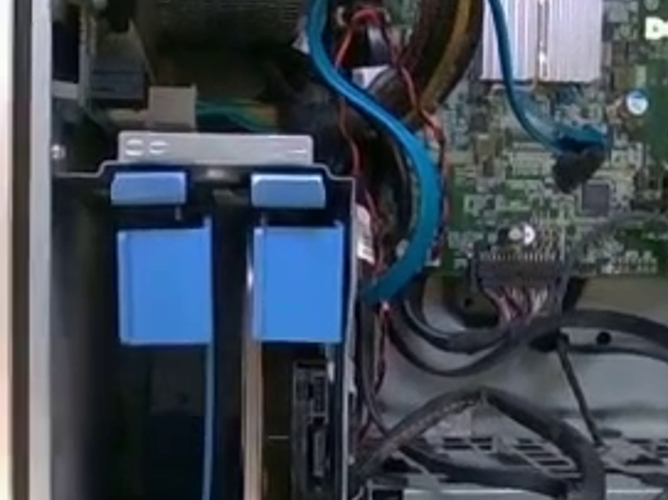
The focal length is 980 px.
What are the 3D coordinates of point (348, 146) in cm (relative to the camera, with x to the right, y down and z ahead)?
(0.4, -3.0, 29.4)

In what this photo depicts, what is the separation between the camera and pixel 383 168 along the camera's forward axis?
29.5cm

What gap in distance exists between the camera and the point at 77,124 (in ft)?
0.74

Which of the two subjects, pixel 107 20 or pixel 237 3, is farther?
pixel 237 3

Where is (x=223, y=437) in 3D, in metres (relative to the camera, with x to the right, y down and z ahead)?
(-0.030, 0.050, 0.259)

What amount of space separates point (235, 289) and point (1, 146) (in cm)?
17.1

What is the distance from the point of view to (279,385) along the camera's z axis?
8.89 inches

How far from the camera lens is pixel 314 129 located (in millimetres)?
303

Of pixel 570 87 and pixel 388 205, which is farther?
pixel 570 87

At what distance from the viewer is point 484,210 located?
1.199 ft

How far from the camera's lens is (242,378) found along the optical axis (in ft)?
0.76

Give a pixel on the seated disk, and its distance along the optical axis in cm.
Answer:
(168, 286), 21.8 cm

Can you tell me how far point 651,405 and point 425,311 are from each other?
98mm

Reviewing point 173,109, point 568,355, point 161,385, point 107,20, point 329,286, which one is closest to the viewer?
point 329,286

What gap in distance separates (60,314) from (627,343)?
0.801 feet

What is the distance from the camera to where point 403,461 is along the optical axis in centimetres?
30.4

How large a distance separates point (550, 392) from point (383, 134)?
0.14 m

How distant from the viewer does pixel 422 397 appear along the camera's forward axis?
1.221 ft
